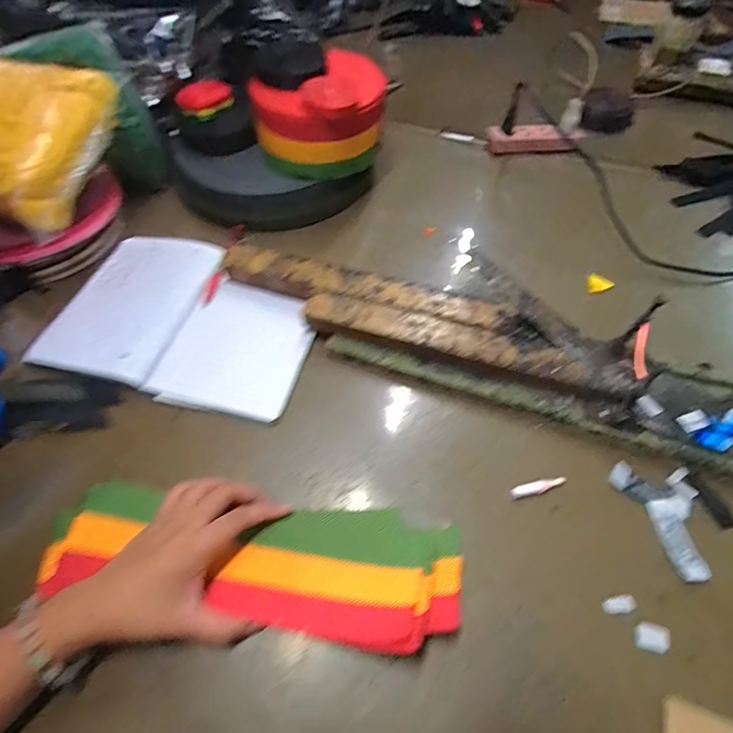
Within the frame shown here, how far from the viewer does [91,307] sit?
498 millimetres

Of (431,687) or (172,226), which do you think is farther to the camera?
(172,226)

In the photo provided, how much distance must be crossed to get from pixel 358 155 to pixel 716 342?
1.577 feet

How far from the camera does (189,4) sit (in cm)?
56.2

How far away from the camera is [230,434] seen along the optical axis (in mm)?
424

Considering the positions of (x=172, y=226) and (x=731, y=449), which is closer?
(x=731, y=449)

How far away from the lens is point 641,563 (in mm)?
358

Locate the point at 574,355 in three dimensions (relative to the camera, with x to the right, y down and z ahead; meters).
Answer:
(0.199, -0.010, 0.419)

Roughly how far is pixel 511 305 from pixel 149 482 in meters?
0.387

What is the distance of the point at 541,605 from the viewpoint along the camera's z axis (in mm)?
345

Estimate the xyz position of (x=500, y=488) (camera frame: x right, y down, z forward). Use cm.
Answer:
(12.1, 10.9, 39.4)

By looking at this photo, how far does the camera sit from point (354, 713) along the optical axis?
30.7 cm

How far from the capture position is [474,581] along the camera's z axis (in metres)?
0.351

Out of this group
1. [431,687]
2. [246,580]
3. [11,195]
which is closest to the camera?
[431,687]

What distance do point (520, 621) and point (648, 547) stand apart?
0.416 feet

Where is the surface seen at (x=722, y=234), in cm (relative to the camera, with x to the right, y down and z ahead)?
(47.0, -17.4, 57.8)

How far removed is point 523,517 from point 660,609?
0.116m

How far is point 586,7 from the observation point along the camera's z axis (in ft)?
3.506

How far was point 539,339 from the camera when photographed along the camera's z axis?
1.445ft

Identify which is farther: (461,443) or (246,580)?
(461,443)

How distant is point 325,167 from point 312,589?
0.482m

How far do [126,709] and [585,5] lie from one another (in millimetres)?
1535

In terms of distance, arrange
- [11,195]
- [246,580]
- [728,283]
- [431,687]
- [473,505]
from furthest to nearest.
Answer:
[728,283], [11,195], [473,505], [246,580], [431,687]
